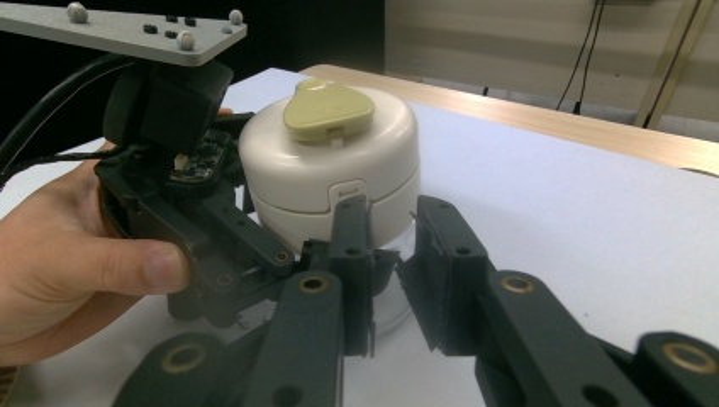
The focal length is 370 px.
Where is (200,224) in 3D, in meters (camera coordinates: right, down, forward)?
(-0.063, 0.009, 0.146)

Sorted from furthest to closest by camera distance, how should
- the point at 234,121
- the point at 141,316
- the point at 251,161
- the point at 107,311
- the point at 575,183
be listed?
the point at 575,183
the point at 141,316
the point at 234,121
the point at 107,311
the point at 251,161

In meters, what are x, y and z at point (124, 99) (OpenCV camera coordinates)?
(-0.082, -0.036, 0.128)

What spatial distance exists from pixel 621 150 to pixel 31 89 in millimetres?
885

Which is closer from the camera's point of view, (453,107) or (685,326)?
(685,326)

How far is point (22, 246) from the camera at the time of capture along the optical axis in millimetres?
137

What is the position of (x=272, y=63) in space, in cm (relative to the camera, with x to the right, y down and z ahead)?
(-23.5, -37.8, 99.7)

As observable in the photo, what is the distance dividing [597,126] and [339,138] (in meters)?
0.376

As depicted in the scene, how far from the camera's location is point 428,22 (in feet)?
4.989

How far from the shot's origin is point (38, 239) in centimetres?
13.8

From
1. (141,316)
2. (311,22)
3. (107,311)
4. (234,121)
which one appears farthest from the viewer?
(311,22)

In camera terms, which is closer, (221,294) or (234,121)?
(221,294)

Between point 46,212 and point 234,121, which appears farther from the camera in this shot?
point 234,121

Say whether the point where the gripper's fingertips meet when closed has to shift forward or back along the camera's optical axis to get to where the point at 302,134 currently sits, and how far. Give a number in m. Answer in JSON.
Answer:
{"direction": "forward", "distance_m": 0.020}

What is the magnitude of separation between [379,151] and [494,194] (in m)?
0.179

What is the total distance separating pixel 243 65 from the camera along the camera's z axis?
926mm

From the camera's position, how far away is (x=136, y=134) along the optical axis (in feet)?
0.455

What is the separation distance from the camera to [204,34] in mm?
135

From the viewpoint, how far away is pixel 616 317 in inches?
7.71

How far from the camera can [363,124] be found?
0.445ft

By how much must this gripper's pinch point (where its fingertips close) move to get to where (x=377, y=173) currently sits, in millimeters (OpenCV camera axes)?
(-2, -18, 27)

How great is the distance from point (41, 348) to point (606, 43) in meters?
1.514

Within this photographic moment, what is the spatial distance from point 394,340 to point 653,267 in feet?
0.531

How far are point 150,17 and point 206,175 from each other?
62 mm

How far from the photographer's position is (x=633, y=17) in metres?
1.114

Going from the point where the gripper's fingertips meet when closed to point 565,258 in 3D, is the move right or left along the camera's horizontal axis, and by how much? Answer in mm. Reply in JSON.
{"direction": "right", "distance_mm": 121}

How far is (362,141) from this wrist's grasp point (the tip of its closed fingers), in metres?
0.040
